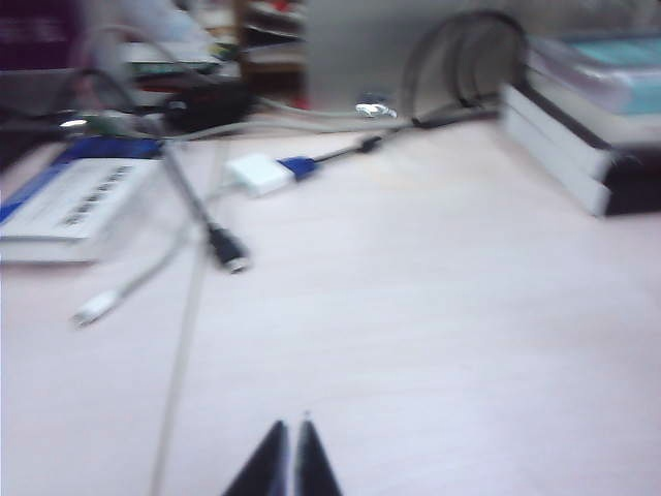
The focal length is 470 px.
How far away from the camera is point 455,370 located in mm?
261

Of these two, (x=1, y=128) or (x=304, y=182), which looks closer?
(x=304, y=182)

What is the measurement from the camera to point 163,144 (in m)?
0.471

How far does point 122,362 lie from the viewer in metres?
0.269

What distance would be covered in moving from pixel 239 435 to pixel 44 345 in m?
0.139

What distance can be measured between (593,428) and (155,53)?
562mm

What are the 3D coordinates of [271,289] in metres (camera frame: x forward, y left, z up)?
(0.318, 0.046, -0.028)

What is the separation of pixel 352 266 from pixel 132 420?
0.168 meters

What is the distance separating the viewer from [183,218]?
1.288 ft

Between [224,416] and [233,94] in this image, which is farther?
[233,94]

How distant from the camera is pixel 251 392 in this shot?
25.1 cm

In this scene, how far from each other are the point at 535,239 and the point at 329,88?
1.040 feet

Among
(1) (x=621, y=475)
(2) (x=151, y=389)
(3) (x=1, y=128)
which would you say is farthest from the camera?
(3) (x=1, y=128)

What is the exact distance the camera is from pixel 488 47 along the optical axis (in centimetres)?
53.2

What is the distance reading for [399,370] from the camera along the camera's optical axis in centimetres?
26.1

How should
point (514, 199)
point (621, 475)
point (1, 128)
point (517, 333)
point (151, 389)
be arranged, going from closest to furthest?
point (621, 475)
point (151, 389)
point (517, 333)
point (514, 199)
point (1, 128)

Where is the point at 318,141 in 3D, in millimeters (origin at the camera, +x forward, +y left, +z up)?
(520, 23, 120)

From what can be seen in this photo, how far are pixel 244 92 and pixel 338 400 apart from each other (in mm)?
407

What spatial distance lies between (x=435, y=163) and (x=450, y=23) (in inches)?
6.73

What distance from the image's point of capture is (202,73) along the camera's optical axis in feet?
1.812

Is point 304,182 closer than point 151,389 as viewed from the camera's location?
No

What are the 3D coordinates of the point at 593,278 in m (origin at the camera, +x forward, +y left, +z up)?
(0.324, -0.174, -0.020)

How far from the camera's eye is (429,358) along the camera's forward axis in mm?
268
